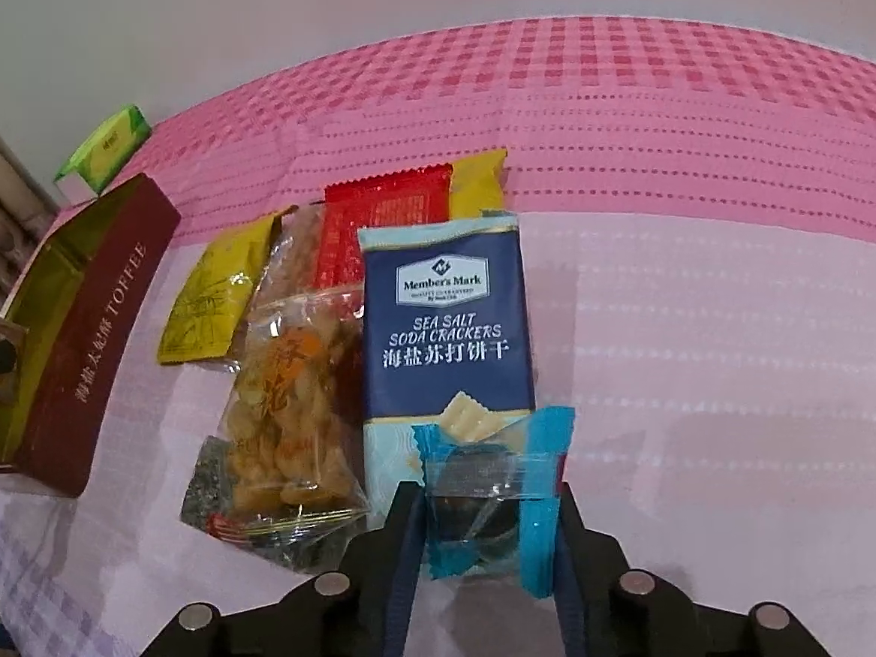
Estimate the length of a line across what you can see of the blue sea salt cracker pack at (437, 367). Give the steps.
True span ≈ 5.1 cm
Edges: (364, 374), (530, 359)
Span in the image = √((530 - 364)² + (374 - 359)²) = 167 px
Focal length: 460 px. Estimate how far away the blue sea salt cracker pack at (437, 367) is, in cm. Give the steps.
Depth = focal length · true span / span in the image = 460 · 5.1 / 167 = 14.0 cm
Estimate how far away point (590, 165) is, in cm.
21.7
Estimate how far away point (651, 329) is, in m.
0.166
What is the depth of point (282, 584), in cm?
14.5
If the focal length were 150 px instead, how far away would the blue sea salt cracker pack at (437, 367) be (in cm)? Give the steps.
Depth = focal length · true span / span in the image = 150 · 5.1 / 167 = 4.6 cm
